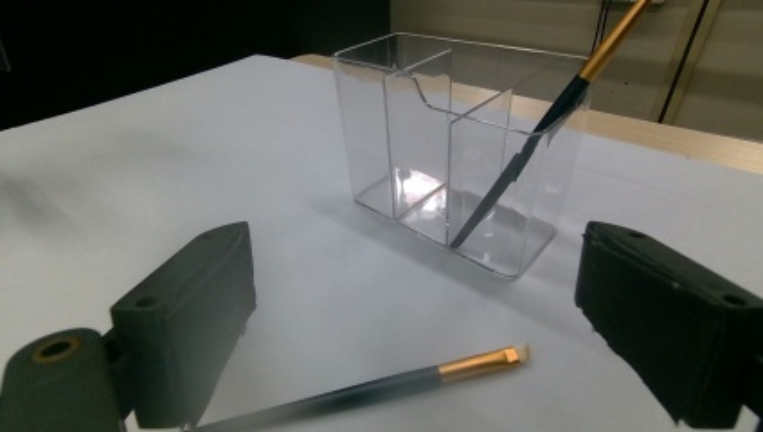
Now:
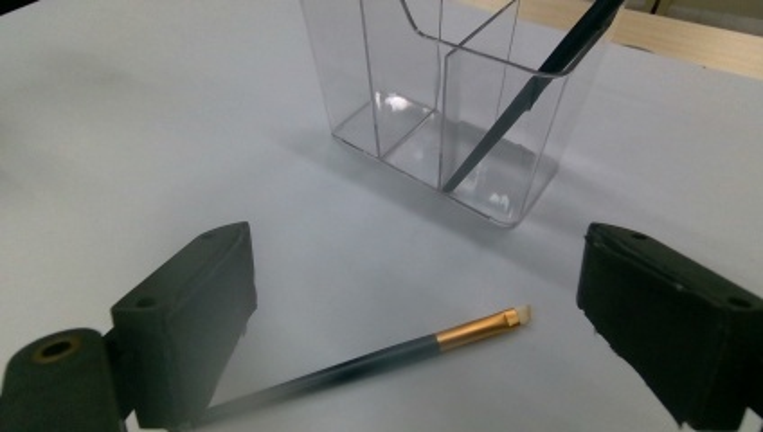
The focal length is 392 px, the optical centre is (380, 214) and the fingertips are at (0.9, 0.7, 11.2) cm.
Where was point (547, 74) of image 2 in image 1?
[537, 132]
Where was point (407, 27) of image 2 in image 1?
[418, 100]
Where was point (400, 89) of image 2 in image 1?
[416, 165]
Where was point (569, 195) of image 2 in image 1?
[567, 255]
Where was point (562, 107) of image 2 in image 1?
[547, 174]
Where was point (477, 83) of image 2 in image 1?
[479, 154]
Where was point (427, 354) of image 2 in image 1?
[429, 385]
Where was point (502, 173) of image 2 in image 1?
[503, 233]
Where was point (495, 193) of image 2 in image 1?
[497, 249]
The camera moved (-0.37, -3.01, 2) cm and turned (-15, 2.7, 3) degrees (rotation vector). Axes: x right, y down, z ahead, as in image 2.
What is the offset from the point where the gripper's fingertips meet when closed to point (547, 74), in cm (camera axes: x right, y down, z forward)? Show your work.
Same point in image 1: (537, 132)
Lens distortion: small
With the camera's turn undone = (537, 132) rotated by (15, -2.7, -3) degrees = (522, 10)
Parallax in y = 10 - 74 = -64 px
Pixels from centre = 10 - 214 = -204 px
Depth = (focal length × move down - pixels from centre × move ahead) / parallax = (392 × (-3.01) - (-204) × 2) / (-64) = (-1179.92 - (-408)) / (-64) = -771.92 / (-64) = 12.1 cm
Right of the camera = (x - centre x) × depth / focal length = (547 - 380) × 12.1 / 392 = 5.2 cm
Down from the camera = (y - centre y) × depth / focal length = (74 - 214) × 12.1 / 392 = -4.3 cm
From the fingertips = (right, down, depth) - fingertips = (5.2, -4.3, 12.1) - (0.9, 0.7, 11.2) = (4.3, -5.0, 0.9) cm
If I closed now, would that point be between the fingertips? no
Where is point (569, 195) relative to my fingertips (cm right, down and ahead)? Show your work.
Same point in image 1: (567, 255)
Lens distortion: small
With the camera's turn undone = (567, 255) rotated by (15, -2.7, -3) degrees = (546, 143)
Parallax in y = 143 - 195 = -52 px
Pixels from centre = 143 - 214 = -71 px
Depth = (focal length × move down - pixels from centre × move ahead) / parallax = (392 × (-3.01) - (-71) × 2) / (-52) = (-1179.92 - (-142)) / (-52) = -1037.92 / (-52) = 20.0 cm
Right of the camera = (x - centre x) × depth / focal length = (569 - 380) × 20.0 / 392 = 9.6 cm
Down from the camera = (y - centre y) × depth / focal length = (195 - 214) × 20.0 / 392 = -1.0 cm
From the fingertips = (right, down, depth) - fingertips = (9.6, -1.0, 20.0) - (0.9, 0.7, 11.2) = (8.7, -1.7, 8.8) cm
If I closed now, would that point be between the fingertips? no
